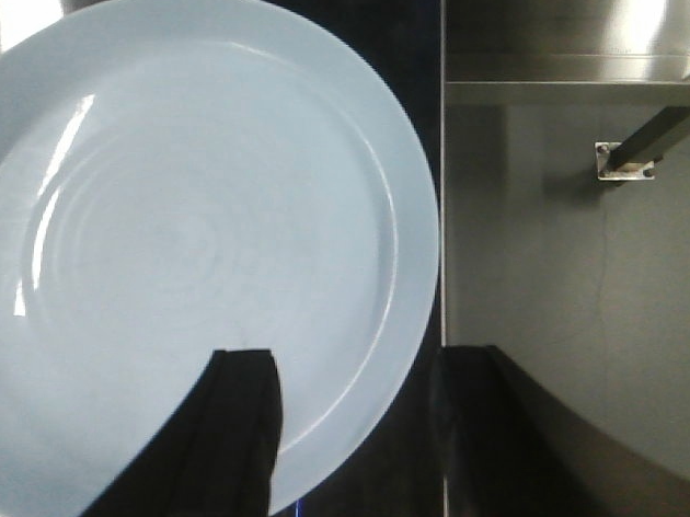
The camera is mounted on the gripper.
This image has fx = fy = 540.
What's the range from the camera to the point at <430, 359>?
19.3cm.
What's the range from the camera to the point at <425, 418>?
19.0cm.
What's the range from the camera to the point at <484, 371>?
10.2cm.
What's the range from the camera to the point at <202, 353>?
19.4cm.
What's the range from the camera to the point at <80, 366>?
19.4cm.
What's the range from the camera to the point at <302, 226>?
20.1cm.
